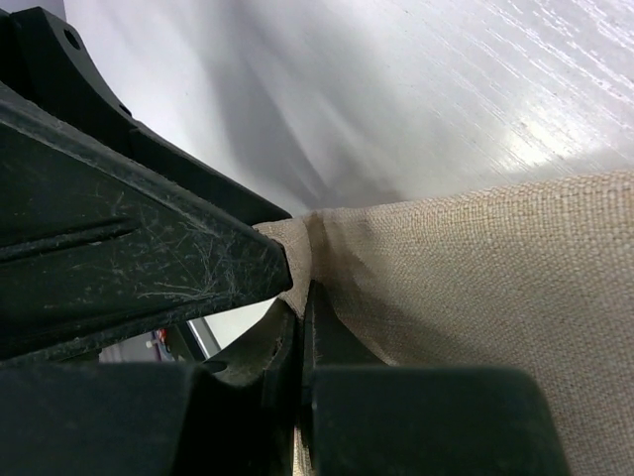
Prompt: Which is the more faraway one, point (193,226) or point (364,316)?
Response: Point (364,316)

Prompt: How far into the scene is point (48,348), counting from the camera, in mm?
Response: 81 millimeters

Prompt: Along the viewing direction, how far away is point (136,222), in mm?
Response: 80 millimeters

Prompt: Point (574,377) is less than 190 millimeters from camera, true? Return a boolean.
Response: True

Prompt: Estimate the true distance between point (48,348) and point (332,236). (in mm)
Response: 89 millimeters

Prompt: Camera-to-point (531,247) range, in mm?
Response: 86 millimeters

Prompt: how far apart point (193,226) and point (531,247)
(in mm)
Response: 74 millimeters

